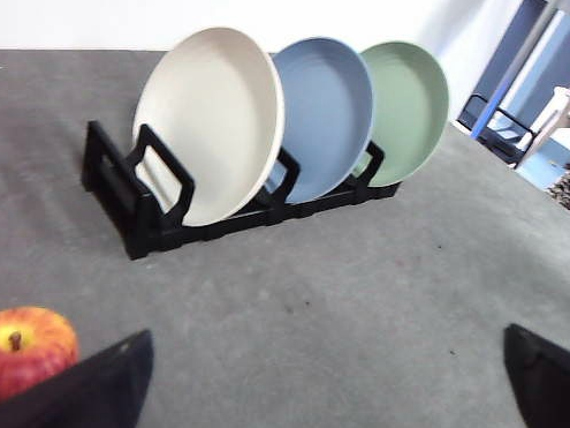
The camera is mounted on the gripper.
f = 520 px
To back off from the apple, should the gripper head left or right in the camera's view? Right
Relative to the apple, which way, left or right in the camera view, is the gripper's sideways misalignment? Right
